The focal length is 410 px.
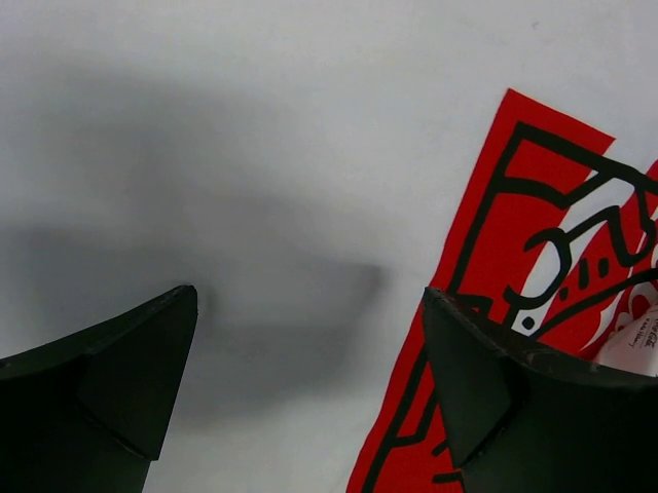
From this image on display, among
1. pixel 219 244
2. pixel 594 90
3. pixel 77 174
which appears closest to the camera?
pixel 77 174

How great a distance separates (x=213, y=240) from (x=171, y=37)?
6.7 centimetres

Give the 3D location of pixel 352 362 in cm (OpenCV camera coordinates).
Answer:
(1.4, 5.1, 18.5)

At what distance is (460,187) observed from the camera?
17.0 cm

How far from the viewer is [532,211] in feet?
0.612

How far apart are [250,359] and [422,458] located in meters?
0.124

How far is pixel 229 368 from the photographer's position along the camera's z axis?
16.7cm

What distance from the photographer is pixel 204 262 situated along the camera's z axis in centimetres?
14.8

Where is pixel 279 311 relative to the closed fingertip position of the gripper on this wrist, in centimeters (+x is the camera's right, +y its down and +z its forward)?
(-1.2, 0.8, 1.5)

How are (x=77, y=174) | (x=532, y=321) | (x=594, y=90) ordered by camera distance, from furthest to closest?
(x=532, y=321) → (x=594, y=90) → (x=77, y=174)

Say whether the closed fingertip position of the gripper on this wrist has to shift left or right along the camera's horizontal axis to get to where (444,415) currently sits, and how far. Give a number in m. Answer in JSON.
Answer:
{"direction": "right", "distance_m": 0.042}

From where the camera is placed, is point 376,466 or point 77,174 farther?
point 376,466

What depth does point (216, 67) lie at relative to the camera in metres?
0.128

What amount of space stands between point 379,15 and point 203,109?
2.69 inches

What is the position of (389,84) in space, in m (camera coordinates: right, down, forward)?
(0.025, -0.060, 0.146)

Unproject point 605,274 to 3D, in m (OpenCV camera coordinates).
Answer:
(0.155, 0.013, 0.218)

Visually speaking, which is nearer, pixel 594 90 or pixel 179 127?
pixel 179 127

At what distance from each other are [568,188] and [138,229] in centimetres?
18.7

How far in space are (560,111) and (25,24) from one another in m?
0.196

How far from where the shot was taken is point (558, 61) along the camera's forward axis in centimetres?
16.4

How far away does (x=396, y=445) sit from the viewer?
21.3cm

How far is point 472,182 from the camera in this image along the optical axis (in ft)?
0.562

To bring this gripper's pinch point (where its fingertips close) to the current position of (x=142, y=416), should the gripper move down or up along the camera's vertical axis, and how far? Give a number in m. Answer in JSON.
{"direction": "down", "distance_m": 0.028}

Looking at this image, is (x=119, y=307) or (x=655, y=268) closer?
(x=119, y=307)

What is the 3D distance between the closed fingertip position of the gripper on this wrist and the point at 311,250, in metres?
0.020

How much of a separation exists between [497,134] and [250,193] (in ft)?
0.344

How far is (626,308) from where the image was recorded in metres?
0.233
